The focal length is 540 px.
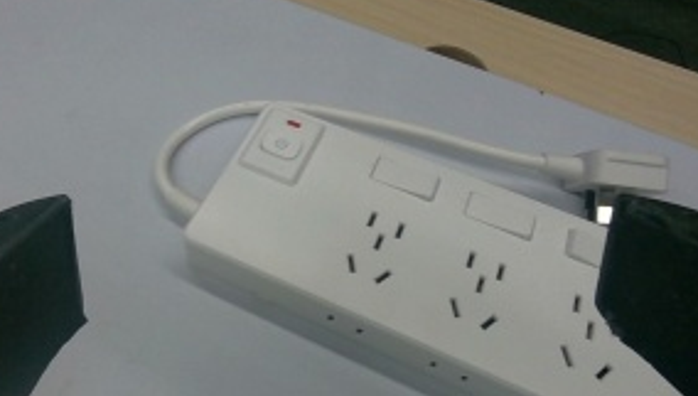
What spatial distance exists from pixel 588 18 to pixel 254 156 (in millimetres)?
1474

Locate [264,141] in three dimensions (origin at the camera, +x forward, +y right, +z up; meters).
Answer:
(0.246, -0.040, 0.026)

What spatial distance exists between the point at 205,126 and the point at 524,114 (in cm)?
17.9

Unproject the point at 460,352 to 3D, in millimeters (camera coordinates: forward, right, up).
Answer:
(209, 41, -58)

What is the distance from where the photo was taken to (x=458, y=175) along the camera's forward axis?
25.3 centimetres

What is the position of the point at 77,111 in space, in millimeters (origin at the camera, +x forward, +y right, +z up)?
(276, -149, 47)

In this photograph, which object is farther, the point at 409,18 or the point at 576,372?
the point at 409,18

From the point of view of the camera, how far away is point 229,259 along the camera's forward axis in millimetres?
219

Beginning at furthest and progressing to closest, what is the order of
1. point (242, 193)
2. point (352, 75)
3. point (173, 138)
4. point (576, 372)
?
point (352, 75)
point (173, 138)
point (242, 193)
point (576, 372)

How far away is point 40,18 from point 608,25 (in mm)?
1482

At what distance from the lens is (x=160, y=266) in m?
0.235

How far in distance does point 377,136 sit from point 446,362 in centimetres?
12.4

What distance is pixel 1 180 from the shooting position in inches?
9.72

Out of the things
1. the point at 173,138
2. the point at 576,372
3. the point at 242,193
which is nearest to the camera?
the point at 576,372

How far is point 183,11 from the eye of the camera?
328 millimetres

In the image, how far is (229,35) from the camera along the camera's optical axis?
321 mm

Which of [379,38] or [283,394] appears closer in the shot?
[283,394]

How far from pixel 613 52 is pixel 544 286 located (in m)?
0.234

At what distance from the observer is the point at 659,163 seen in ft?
0.842

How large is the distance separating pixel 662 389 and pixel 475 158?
5.08 inches

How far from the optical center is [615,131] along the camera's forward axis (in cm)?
31.4

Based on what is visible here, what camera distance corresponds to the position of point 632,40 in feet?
4.735

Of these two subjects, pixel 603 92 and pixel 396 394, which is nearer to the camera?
pixel 396 394
